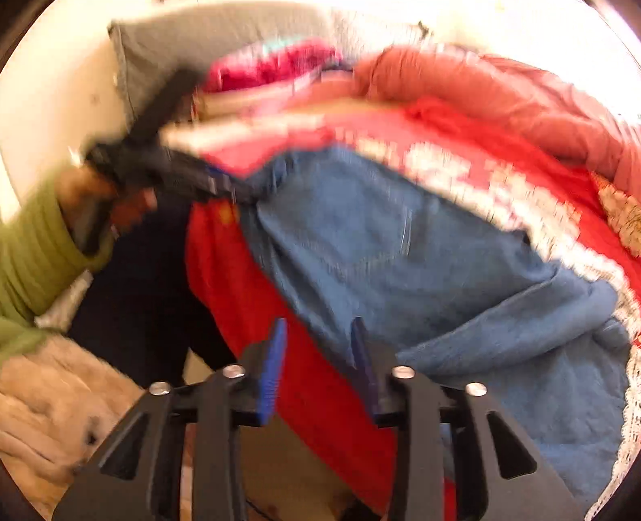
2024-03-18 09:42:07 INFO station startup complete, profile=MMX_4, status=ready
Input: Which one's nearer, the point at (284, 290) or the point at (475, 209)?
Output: The point at (284, 290).
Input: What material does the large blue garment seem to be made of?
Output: Denim
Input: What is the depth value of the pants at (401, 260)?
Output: 169 mm.
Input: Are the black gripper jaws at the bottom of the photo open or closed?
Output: The jaws are open.
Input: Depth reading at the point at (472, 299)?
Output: 139 mm.
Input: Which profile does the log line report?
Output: MMX_4
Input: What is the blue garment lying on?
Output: A red patterned cloth
